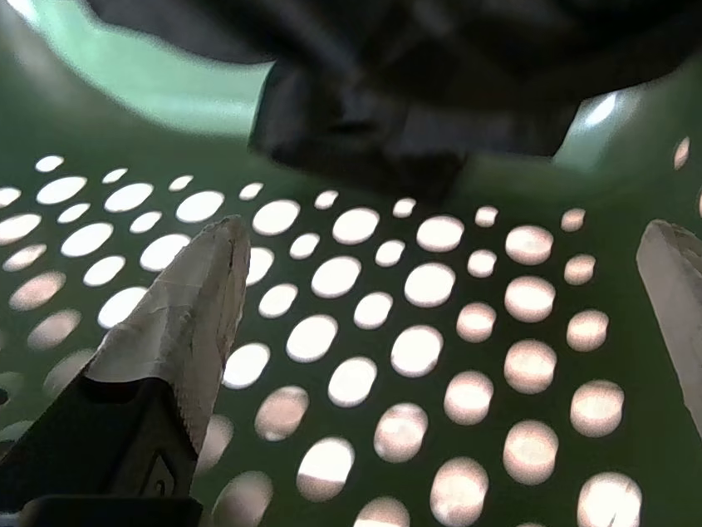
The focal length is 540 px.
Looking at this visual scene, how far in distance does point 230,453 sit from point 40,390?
0.067m

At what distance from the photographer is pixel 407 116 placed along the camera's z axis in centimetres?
21.2

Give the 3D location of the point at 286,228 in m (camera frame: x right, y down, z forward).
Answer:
(-0.027, -0.014, 0.221)

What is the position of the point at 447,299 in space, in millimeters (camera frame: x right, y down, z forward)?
(34, 13, 189)

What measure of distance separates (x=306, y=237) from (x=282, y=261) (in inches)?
0.61

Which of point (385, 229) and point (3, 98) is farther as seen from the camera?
point (3, 98)

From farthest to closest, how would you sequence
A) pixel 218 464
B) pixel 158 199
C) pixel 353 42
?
pixel 158 199 → pixel 353 42 → pixel 218 464

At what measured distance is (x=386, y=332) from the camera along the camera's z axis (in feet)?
0.595

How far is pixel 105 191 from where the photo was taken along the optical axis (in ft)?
0.817

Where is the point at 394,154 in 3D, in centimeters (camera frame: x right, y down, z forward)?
(1.8, -4.6, 22.3)

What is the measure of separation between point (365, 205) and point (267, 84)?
2.53 inches

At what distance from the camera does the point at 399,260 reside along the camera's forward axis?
0.203m

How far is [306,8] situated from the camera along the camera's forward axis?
193 millimetres

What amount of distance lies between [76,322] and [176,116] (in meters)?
0.116

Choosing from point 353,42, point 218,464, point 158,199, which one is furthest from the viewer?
point 158,199

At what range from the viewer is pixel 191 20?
0.207m

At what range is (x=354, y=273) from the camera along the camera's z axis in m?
0.201

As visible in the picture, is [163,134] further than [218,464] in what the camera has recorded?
Yes

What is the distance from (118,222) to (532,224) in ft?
0.563

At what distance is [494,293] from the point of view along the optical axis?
18.9cm

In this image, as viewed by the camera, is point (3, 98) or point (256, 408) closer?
point (256, 408)

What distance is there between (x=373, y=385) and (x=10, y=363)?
11.9 centimetres

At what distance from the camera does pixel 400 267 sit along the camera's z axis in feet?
0.658
